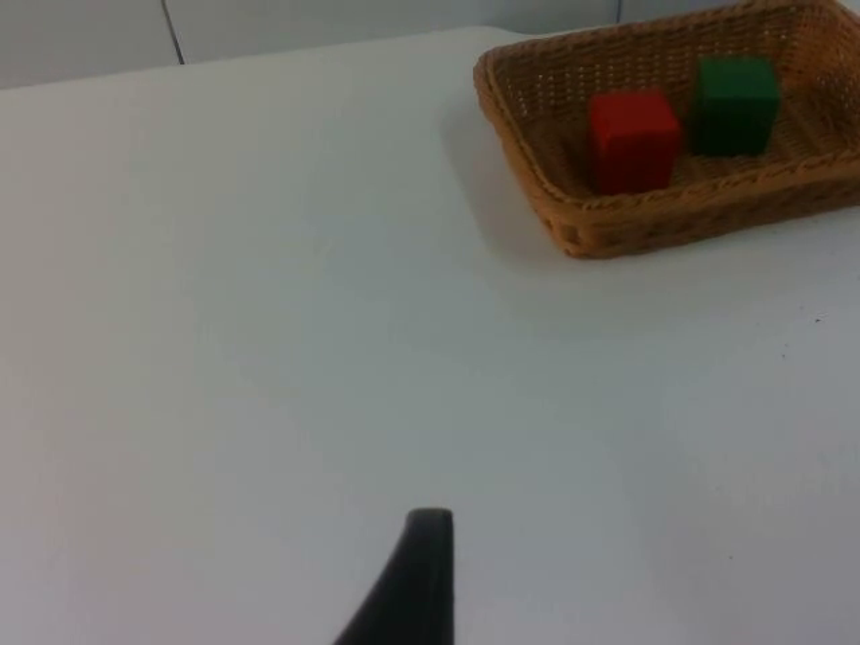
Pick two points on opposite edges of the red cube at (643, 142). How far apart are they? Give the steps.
Real size ≈ 5.9 cm
Endpoints: (590, 142), (681, 142)
Size in pixels = 681 − 590 = 91 px
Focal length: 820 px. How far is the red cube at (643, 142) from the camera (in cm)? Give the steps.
Depth = focal length × real size / size in pixels = 820 × 5.9 / 91 = 53.2 cm
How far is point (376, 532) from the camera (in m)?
0.43
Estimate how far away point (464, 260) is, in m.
0.56
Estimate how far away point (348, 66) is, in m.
0.71
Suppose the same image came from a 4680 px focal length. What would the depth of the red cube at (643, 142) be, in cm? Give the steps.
Depth = focal length × real size / size in pixels = 4680 × 5.9 / 91 = 303.4 cm
